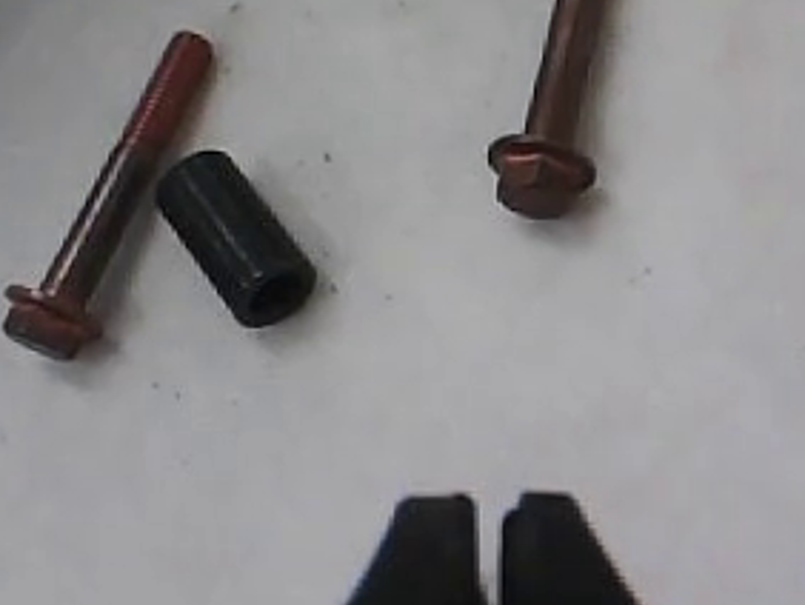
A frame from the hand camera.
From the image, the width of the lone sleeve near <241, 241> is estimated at 1.7 centimeters.
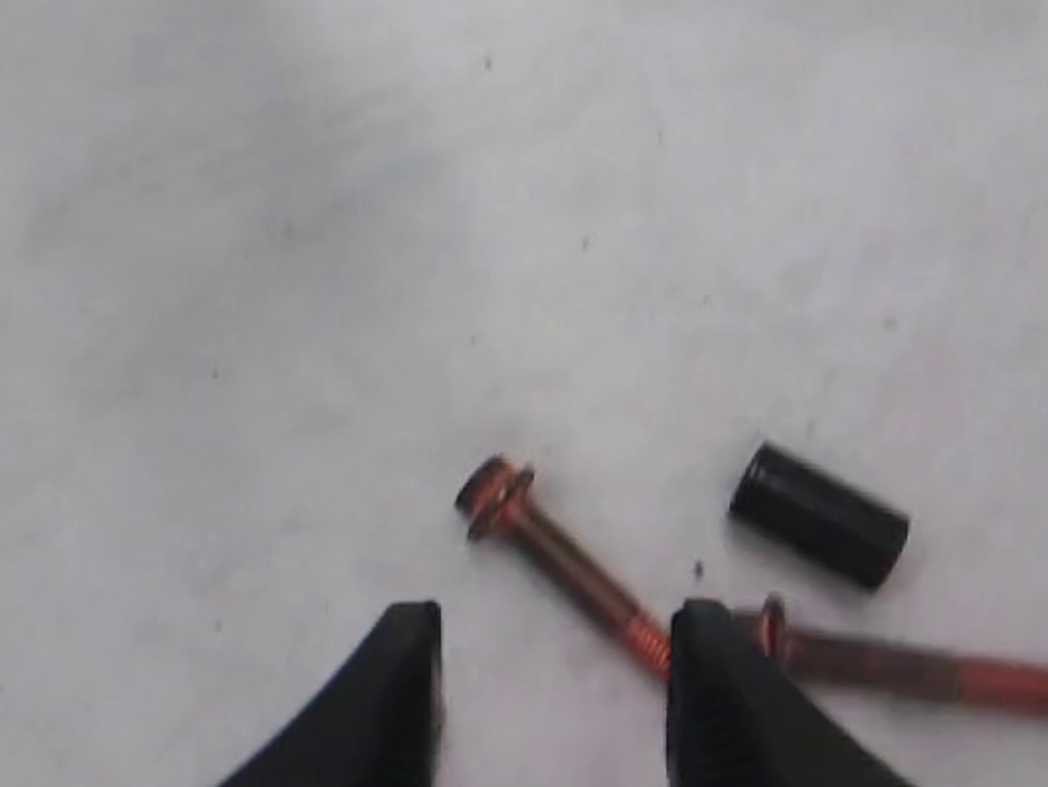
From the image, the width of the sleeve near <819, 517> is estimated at 1.8 centimeters.
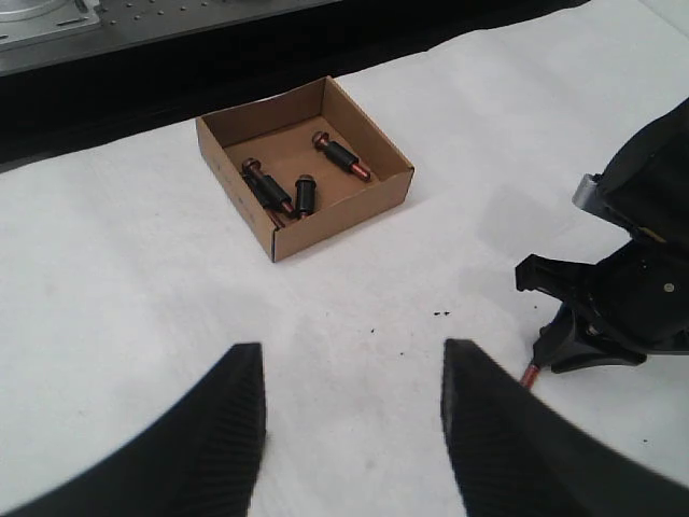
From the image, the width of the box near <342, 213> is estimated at 15.6 centimeters.
